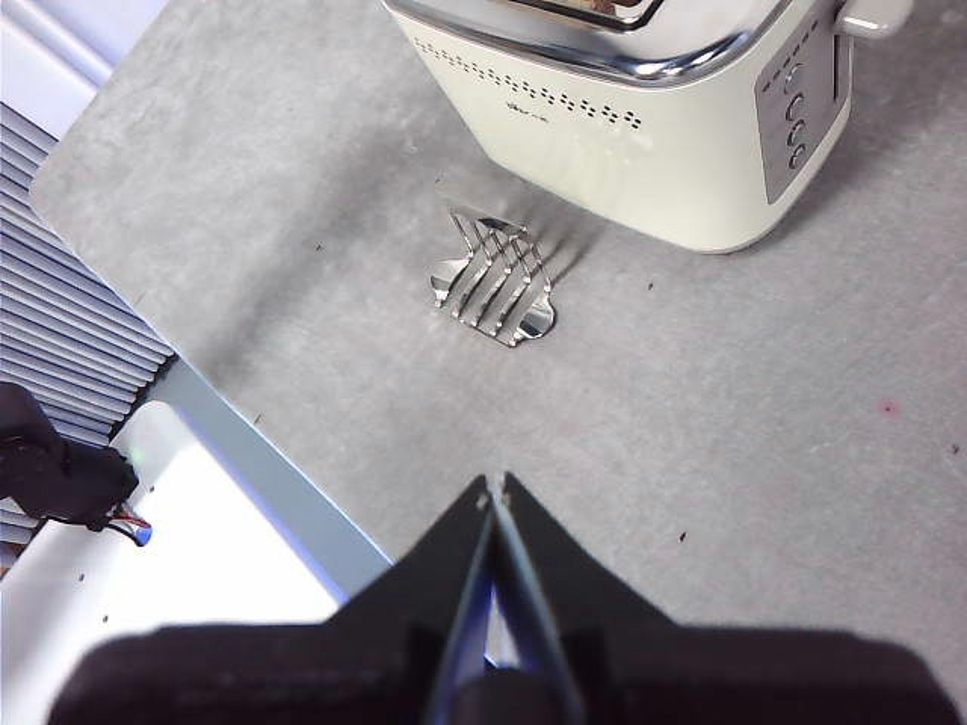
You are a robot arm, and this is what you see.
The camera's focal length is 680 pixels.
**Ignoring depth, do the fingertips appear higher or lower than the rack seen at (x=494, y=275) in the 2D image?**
lower

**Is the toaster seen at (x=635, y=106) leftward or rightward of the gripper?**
right

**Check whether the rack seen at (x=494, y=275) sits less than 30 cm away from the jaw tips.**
no

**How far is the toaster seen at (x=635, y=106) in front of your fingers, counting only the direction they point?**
23.6 cm

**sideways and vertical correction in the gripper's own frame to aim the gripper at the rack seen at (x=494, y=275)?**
0.1 cm to the left; 5.3 cm down

